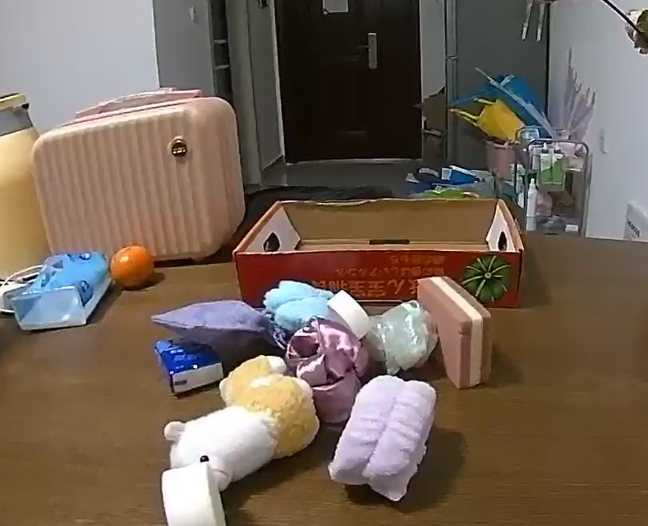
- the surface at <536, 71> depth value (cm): 310
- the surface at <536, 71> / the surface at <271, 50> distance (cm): 254
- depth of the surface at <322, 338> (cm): 53
